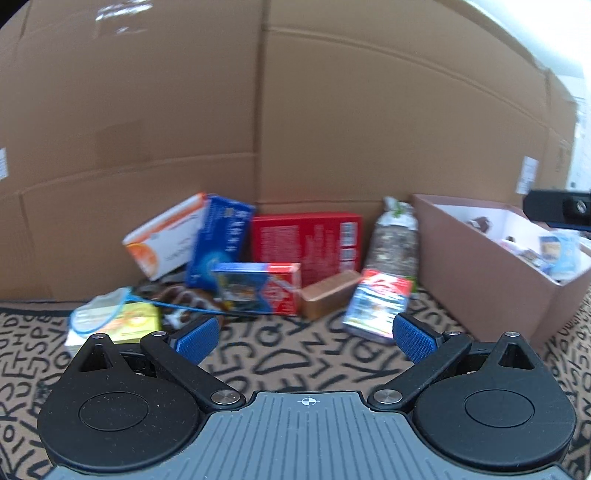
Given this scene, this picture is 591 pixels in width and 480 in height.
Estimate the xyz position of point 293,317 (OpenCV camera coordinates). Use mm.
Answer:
(-14, 76, 308)

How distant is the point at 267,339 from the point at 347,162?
0.771 ft

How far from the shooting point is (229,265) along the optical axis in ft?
0.956

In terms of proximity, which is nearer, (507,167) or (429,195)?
(429,195)

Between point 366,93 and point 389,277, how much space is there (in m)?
0.236

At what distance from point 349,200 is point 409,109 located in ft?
0.512

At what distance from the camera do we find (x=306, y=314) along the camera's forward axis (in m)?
0.302

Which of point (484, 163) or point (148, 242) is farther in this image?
point (484, 163)

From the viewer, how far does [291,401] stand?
6.0cm

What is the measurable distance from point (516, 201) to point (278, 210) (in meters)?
0.542

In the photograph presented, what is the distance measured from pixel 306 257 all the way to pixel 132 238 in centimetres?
21.0

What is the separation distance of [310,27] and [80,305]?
0.469m

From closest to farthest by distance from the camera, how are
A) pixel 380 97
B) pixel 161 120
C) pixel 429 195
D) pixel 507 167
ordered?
pixel 161 120
pixel 380 97
pixel 429 195
pixel 507 167

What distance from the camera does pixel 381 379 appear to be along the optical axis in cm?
23.5

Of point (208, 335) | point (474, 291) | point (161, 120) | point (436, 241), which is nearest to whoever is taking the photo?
point (208, 335)

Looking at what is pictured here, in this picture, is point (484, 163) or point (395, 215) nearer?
point (395, 215)

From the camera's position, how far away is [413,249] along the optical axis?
0.354 meters

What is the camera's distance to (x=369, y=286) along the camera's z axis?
12.71 inches

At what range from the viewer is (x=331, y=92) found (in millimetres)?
292

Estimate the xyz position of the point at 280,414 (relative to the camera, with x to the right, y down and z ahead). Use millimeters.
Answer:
(-6, 37, 55)

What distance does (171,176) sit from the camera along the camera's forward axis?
281mm

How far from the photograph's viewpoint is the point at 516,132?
400 millimetres

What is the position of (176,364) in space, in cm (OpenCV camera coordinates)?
(-4.0, 3.5, 7.3)
